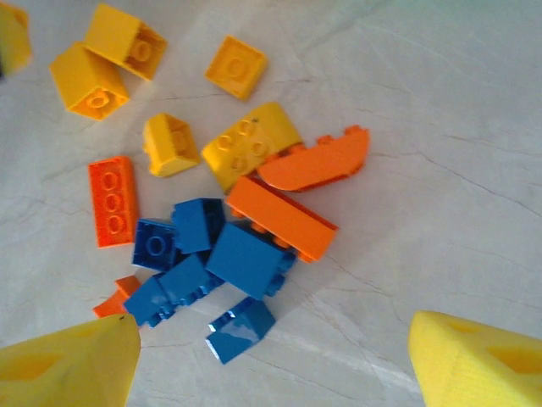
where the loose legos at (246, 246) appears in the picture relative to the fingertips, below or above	above
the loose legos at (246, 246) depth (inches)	7.5
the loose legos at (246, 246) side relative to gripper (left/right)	left
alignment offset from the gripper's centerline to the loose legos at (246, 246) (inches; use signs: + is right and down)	(-0.5, 1.3)
